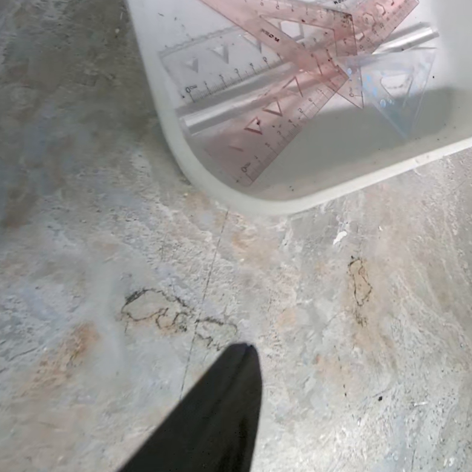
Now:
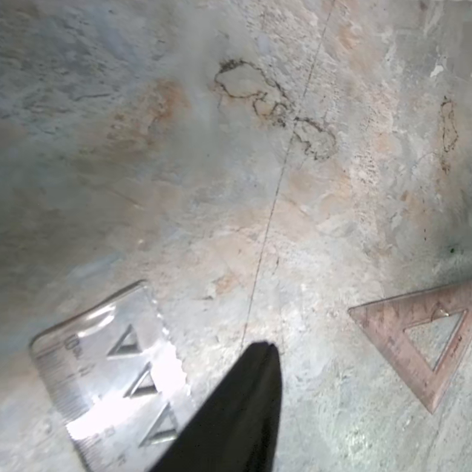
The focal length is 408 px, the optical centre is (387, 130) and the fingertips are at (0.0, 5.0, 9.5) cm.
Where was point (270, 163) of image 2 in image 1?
[174, 364]
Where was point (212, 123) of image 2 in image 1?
[120, 346]
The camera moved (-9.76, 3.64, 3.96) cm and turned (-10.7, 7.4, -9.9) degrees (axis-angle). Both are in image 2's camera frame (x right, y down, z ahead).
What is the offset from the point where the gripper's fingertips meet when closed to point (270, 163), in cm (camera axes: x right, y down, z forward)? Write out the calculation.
Match in image 1: (174, 364)
Lens distortion: small
Without the rotation = (174, 364) rotated by (10.7, -7.4, 9.9) degrees = (90, 243)
Disparity in x = 90 − 270 = -180 px
Pixels from centre = 90 − 387 = -297 px
Depth = (focal length × move right − pixels from centre × move ahead) ÷ disparity = (408 × (-9.76) − (-297) × 3.96) ÷ (-180) = (-3982.08 − (-1176.12)) ÷ (-180) = -2805.96 ÷ (-180) = 15.6 cm
Right of the camera = (x − centre x) × depth ÷ focal length = (270 − 387) × 15.6 ÷ 408 = -4.5 cm
Down from the camera = (y − centre y) × depth ÷ focal length = (163 − 130) × 15.6 ÷ 408 = 1.3 cm
From the fingertips = (right, down, depth) − fingertips = (-4.5, 1.3, 15.6) − (0.0, 5.0, 9.5) = (-4.5, -3.7, 6.1) cm
Between the fingers? no
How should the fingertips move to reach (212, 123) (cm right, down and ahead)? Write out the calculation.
Match in image 1: (120, 346)
Lens distortion: small
Without the rotation = (120, 346) rotated by (10.7, -7.4, 9.9) degrees = (31, 220)
Disparity in x = 31 − 212 = -181 px
Pixels from centre = 31 − 387 = -356 px
Depth = (focal length × move right − pixels from centre × move ahead) ÷ disparity = (408 × (-9.76) − (-356) × 3.96) ÷ (-181) = (-3982.08 − (-1409.76)) ÷ (-181) = -2572.32 ÷ (-181) = 14.2 cm
Right of the camera = (x − centre x) × depth ÷ focal length = (212 − 387) × 14.2 ÷ 408 = -6.1 cm
Down from the camera = (y − centre y) × depth ÷ focal length = (123 − 130) × 14.2 ÷ 408 = -0.2 cm
From the fingertips = (right, down, depth) − fingertips = (-6.1, -0.2, 14.2) − (0.0, 5.0, 9.5) = (-6.1, -5.2, 4.7) cm
Between the fingers? no
